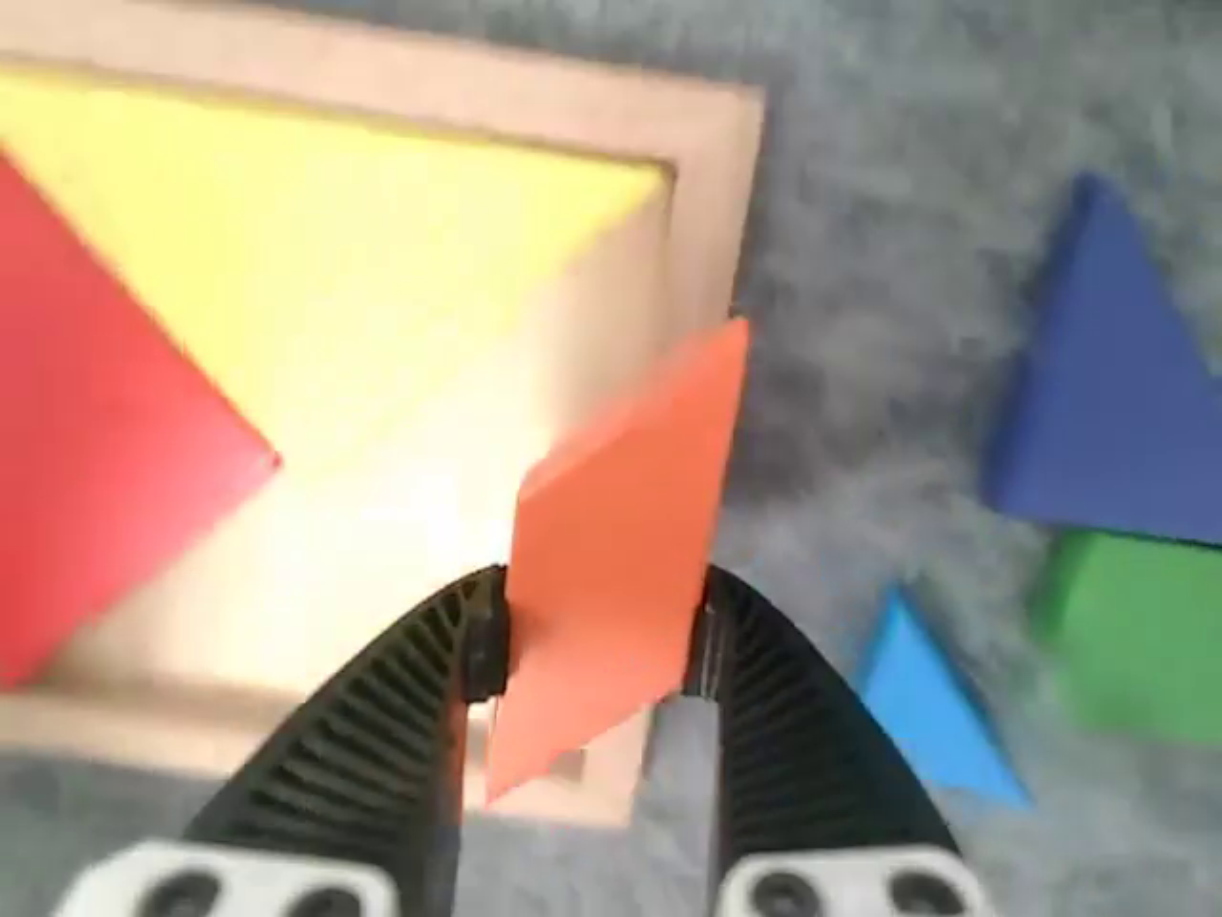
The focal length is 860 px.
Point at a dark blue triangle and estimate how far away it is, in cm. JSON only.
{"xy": [1110, 434], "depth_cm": 12.5}
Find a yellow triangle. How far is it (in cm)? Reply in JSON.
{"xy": [333, 258], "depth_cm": 12.5}
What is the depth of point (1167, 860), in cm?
16.3
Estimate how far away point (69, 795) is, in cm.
17.4
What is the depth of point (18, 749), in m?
0.170
